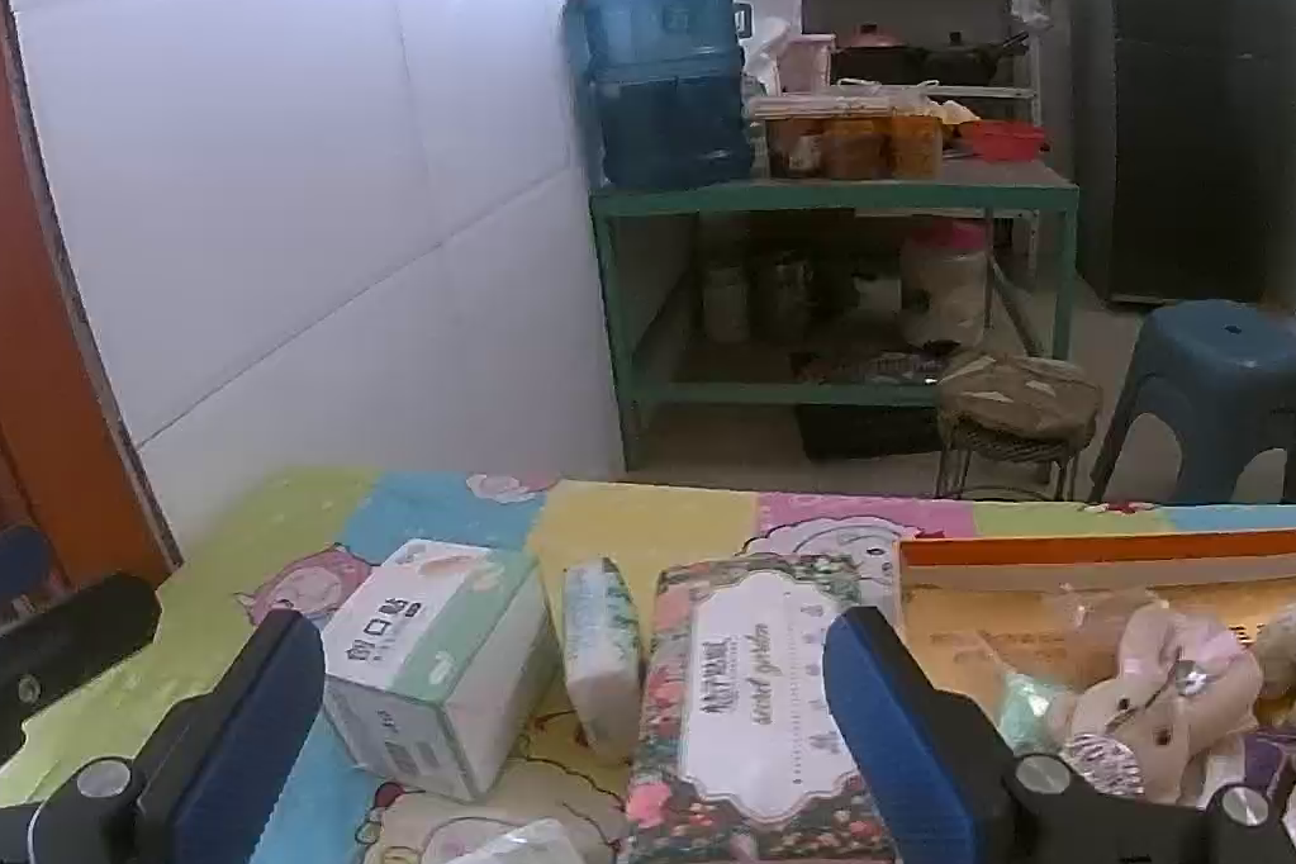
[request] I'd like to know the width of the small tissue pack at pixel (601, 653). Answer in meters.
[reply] Roughly 0.030 m.
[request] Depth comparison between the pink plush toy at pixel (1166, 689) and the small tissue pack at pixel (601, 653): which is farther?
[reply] It would be the small tissue pack.
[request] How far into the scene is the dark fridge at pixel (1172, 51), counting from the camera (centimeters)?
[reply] That's 146.6 cm.
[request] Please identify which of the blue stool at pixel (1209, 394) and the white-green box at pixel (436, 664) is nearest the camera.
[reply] The white-green box is closer to the camera.
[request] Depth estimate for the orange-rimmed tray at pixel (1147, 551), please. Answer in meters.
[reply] It's roughly 0.303 m from the lens.
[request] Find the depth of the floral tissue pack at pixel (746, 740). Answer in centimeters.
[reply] Looks like 22.8 cm.
